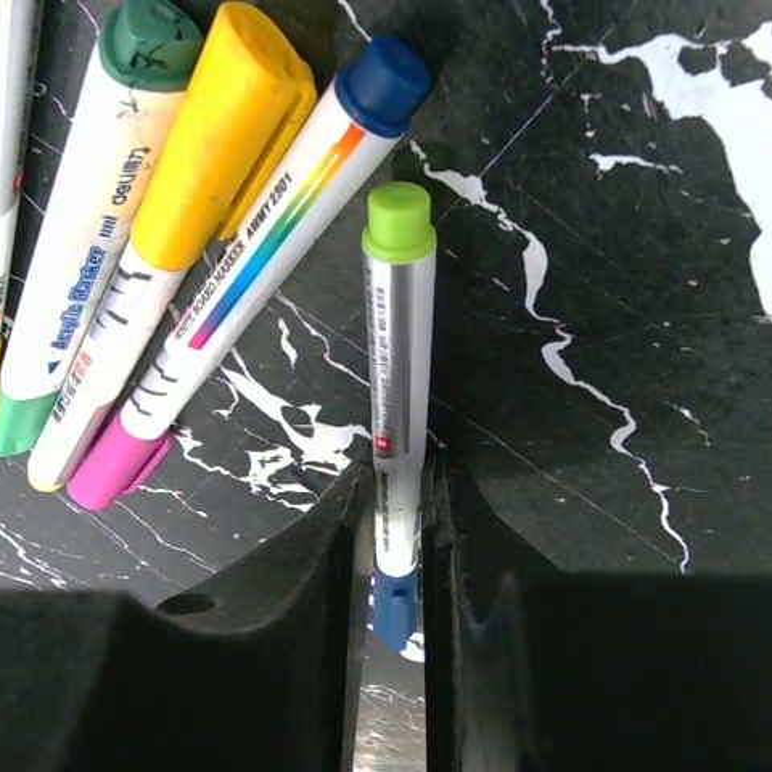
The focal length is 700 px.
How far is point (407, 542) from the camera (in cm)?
15.7
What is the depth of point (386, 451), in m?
0.13
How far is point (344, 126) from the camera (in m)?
0.09
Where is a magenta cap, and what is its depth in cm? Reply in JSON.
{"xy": [123, 459], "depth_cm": 15.4}
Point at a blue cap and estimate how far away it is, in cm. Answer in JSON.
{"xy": [383, 87], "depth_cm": 8.2}
